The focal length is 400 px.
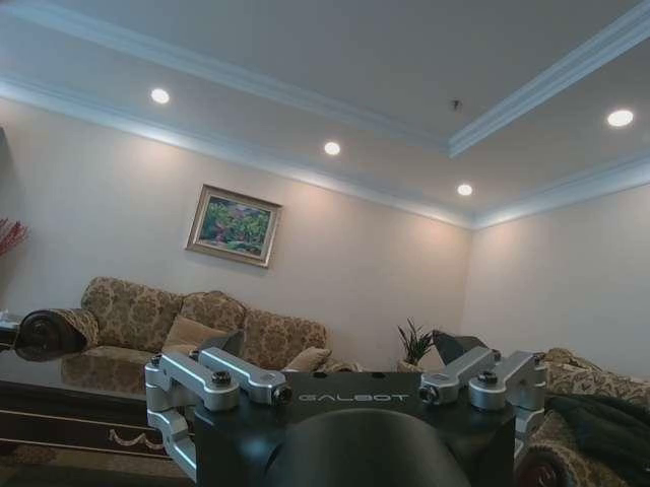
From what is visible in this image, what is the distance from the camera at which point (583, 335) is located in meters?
2.926

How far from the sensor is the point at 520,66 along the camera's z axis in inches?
94.86

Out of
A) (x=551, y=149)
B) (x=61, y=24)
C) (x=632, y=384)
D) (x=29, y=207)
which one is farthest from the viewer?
(x=29, y=207)

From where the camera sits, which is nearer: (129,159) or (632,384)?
(632,384)

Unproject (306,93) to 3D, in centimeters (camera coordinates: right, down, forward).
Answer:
(-11.0, -121.0, 312.7)

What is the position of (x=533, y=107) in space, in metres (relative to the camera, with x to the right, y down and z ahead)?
(1.383, -0.909, 2.552)

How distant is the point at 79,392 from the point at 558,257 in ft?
11.510

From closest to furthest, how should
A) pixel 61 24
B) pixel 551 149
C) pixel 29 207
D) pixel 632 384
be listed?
1. pixel 632 384
2. pixel 61 24
3. pixel 551 149
4. pixel 29 207

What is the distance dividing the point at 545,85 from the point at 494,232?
208.2cm

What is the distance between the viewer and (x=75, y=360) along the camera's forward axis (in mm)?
2001

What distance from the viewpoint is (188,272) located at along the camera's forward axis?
3.695m

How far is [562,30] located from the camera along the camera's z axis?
209.8 cm

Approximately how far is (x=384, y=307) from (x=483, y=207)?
1.605 m

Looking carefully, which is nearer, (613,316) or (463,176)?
(613,316)

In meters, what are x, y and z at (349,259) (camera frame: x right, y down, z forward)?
(0.309, 0.128, 4.148)

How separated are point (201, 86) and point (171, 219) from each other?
1267 mm

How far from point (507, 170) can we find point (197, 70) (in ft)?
8.901

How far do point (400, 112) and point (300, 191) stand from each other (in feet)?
4.512

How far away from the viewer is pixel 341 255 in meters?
4.134

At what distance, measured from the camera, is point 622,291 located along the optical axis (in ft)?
8.941

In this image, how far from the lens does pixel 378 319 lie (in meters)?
4.129

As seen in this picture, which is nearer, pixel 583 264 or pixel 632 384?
pixel 632 384

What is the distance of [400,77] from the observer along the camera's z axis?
273.1cm
